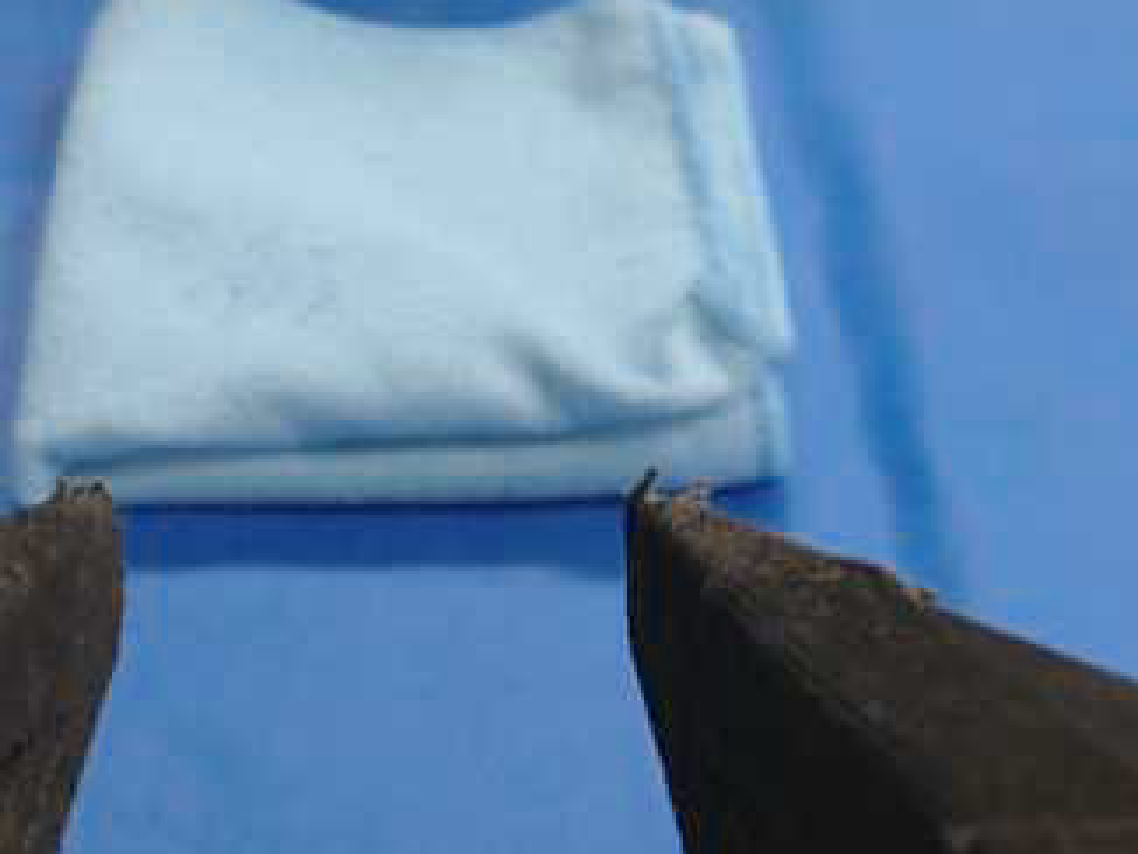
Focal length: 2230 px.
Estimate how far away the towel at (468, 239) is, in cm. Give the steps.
Real size ≈ 14.5 cm
Endpoints: (43, 239), (772, 239)
Apparent size = 772 - 43 = 729 px
Distance from the camera = focal length * real size / apparent size = 2230 * 14.5 / 729 = 44.4 cm
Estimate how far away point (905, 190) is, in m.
0.48
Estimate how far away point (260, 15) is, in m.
0.51
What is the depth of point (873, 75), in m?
0.52
